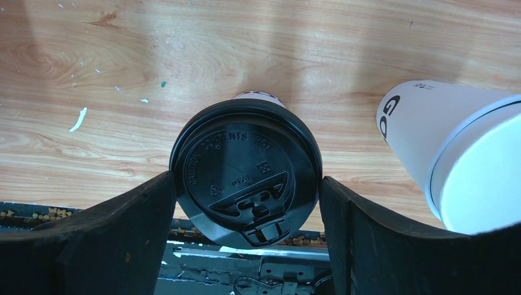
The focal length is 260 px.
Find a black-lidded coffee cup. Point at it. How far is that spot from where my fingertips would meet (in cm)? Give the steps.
Where the fingertips would meet: at (247, 178), depth ≈ 14.9 cm
Black-lidded coffee cup: at (246, 160), depth ≈ 13.5 cm
Ahead = object depth − fingertip depth = 13.5 − 14.9 = -1.4 cm
Right of the fingertips ≈ 0.0 cm
Down from the fingertips ≈ -1.1 cm
Distance = √(ahead² + right² + down²) = √((-1.4)² + 0.0² + (-1.1)²) = 1.8 cm
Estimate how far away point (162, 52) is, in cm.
22.8
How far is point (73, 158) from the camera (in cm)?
27.4
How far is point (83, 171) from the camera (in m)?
0.280
